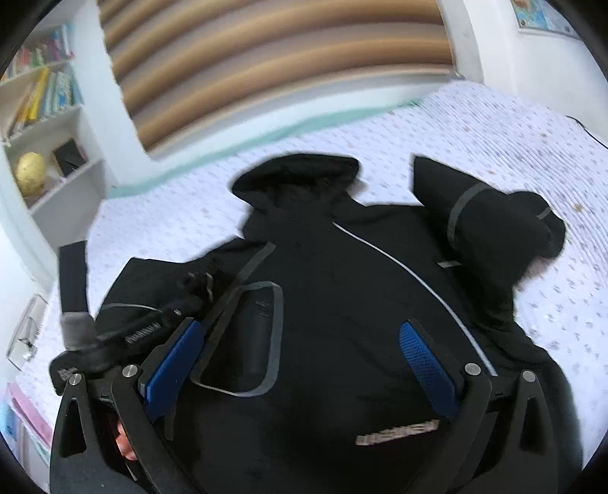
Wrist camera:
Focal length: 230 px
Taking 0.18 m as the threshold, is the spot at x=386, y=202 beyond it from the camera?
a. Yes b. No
a
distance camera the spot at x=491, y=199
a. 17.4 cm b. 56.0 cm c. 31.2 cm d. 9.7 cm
a
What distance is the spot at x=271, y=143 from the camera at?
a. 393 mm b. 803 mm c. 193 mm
b
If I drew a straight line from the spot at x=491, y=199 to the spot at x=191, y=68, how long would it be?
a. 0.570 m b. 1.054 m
b
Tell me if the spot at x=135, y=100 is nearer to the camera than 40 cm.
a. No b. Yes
a
